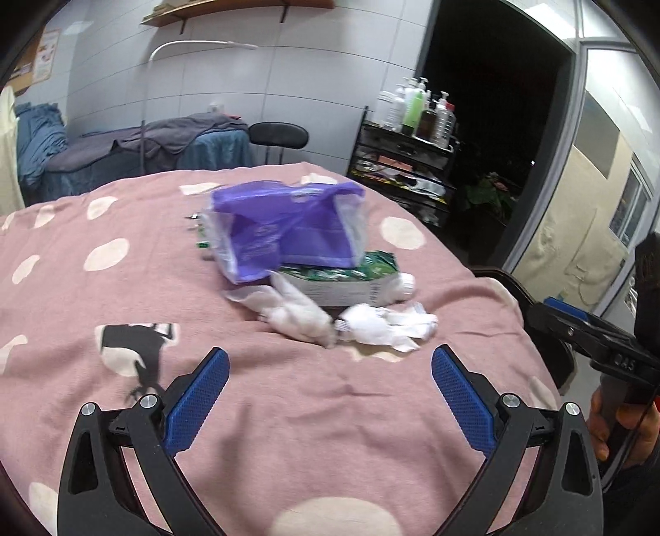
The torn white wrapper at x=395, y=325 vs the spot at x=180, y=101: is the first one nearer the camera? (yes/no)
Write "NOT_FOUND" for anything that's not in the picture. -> Yes.
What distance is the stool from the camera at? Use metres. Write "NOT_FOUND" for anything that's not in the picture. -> 1.11 m from the camera.
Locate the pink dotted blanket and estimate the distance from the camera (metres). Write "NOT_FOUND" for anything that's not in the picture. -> x=288, y=404, 0.13 m
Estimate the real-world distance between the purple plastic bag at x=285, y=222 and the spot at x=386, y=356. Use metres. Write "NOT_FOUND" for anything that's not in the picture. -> Estimated: 0.14 m.
